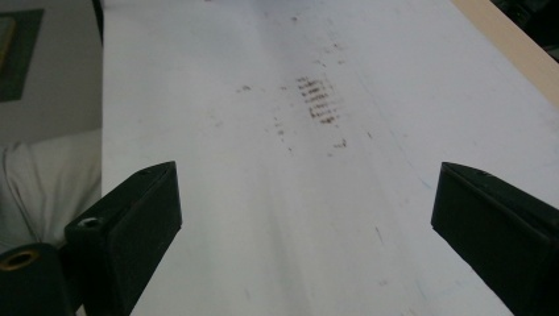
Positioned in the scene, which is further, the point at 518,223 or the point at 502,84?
the point at 502,84

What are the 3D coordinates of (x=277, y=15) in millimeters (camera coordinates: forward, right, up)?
(406, -2, 203)

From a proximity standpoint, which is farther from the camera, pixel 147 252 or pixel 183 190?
pixel 183 190

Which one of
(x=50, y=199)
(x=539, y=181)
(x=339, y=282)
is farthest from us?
(x=50, y=199)

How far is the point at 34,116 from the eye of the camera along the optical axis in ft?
3.661

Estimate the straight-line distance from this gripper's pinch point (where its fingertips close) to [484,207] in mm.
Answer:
59

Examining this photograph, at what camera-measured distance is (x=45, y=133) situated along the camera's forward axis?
3.547ft

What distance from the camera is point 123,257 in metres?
0.064

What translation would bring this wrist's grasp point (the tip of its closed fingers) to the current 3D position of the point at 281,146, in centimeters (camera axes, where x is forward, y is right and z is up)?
(18.6, -0.6, 1.8)

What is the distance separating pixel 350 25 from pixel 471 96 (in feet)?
0.594

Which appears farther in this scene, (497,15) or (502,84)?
(497,15)

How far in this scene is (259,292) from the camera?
0.756ft

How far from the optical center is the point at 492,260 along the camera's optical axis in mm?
73

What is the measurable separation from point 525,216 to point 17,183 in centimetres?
53.5

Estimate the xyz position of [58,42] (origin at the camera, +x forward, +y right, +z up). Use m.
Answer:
(1.317, -1.021, 0.533)

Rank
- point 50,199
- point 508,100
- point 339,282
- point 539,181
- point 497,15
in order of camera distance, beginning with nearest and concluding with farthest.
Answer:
point 339,282, point 539,181, point 508,100, point 50,199, point 497,15

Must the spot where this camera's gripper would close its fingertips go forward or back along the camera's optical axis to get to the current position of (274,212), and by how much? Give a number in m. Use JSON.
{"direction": "forward", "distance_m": 0.152}

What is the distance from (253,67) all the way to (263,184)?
0.519ft

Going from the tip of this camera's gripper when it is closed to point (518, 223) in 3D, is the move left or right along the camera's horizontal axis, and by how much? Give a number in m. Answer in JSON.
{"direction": "right", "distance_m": 0.045}

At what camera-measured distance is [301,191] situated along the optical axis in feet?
0.901

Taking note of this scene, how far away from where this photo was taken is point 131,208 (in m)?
0.068

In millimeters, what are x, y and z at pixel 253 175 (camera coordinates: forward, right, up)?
(282, -25, -18)

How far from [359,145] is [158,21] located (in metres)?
0.321

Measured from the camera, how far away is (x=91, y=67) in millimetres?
1247

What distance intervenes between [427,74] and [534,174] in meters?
0.156

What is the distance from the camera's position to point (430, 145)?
303 millimetres

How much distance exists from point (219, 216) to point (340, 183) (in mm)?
119
